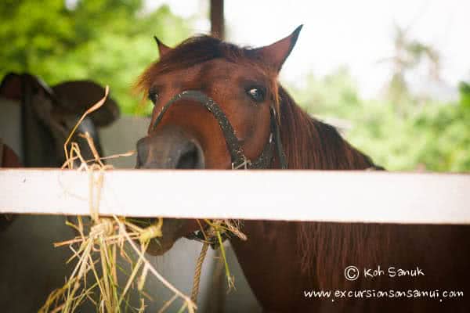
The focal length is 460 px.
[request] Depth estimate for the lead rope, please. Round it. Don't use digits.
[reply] Seventy-nine centimetres.
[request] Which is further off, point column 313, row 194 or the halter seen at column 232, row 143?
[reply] The halter seen at column 232, row 143.
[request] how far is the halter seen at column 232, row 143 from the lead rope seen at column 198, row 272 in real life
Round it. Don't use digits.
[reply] Twenty-four centimetres.
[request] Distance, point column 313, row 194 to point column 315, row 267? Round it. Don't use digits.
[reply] Forty-one centimetres.
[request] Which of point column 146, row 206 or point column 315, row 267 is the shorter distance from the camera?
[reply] Point column 146, row 206.
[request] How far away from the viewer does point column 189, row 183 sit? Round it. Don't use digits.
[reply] Sixty-three centimetres.
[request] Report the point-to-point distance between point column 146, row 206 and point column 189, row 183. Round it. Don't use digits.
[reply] Seven centimetres.
